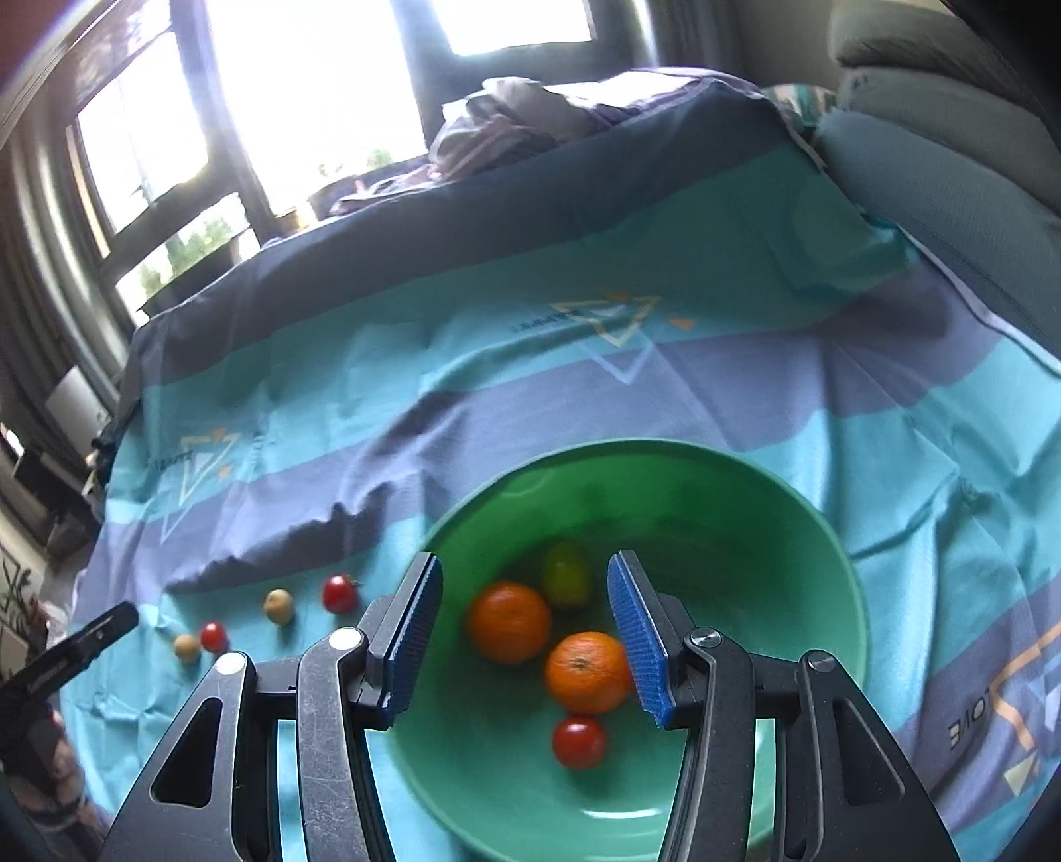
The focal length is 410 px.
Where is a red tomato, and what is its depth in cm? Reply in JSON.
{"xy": [579, 742], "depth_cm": 15.2}
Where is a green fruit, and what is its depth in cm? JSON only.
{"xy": [566, 576], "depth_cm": 21.8}
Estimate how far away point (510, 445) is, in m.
0.34
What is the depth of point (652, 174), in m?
0.43
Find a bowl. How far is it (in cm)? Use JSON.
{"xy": [762, 504], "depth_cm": 17.7}
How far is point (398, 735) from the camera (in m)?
0.13
